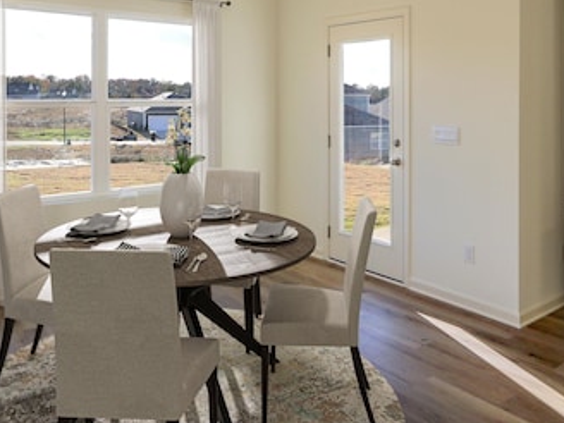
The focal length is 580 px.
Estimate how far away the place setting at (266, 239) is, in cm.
266.6
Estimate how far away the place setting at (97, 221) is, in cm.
272.5
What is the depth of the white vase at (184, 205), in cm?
262.7
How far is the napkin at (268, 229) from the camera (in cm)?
270.5
